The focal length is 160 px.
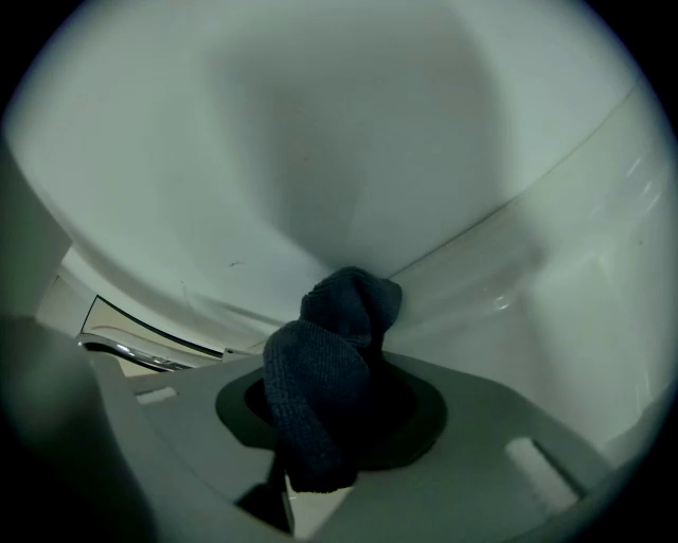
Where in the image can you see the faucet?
(122, 349)

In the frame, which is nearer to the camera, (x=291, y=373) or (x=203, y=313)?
(x=291, y=373)

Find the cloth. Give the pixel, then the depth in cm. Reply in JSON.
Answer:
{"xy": [323, 393], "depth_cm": 7.0}

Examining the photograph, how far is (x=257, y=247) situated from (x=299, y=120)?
6.8 centimetres

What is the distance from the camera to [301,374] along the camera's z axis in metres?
0.071

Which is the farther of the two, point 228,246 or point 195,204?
point 228,246

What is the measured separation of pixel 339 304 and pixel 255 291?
0.072 metres

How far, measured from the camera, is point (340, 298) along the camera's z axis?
0.353 feet

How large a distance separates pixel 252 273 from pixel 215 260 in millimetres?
27

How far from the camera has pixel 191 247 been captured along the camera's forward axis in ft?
0.271

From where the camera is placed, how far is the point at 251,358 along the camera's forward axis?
81 millimetres

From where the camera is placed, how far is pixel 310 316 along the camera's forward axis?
0.108 m

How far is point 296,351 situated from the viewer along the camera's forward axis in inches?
3.00

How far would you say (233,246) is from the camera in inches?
3.34

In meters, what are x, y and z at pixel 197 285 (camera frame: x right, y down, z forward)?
(-0.129, 0.017, 0.121)

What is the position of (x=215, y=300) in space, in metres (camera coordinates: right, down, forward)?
(-0.127, 0.036, 0.144)

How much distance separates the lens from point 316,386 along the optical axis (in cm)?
7.1

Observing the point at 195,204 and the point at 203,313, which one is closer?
the point at 195,204

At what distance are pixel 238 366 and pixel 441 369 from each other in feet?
0.385
